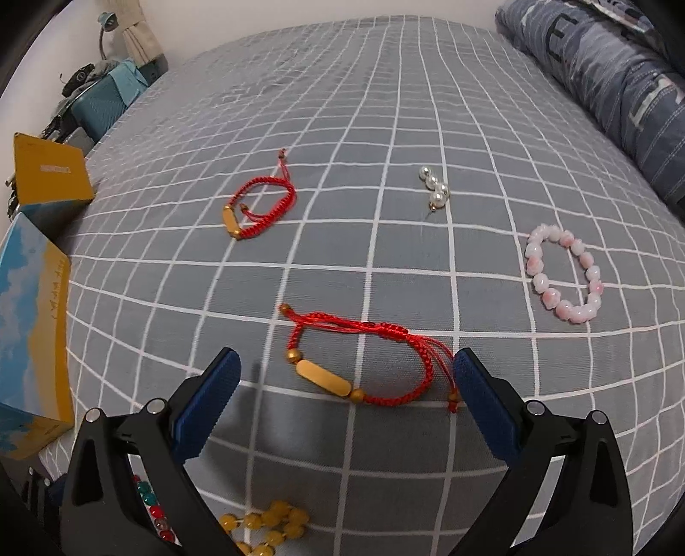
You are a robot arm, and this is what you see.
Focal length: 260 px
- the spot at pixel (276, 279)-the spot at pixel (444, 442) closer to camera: the spot at pixel (444, 442)
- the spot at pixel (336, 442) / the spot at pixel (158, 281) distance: 6.7 inches
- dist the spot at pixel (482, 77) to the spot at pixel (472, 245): 18.4 inches
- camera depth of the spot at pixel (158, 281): 6.5 inches
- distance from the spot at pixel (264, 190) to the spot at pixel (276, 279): 3.7 inches
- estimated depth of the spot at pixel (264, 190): 8.0 inches
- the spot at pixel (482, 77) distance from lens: 14.1 inches
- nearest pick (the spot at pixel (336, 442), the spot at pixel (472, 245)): the spot at pixel (336, 442)
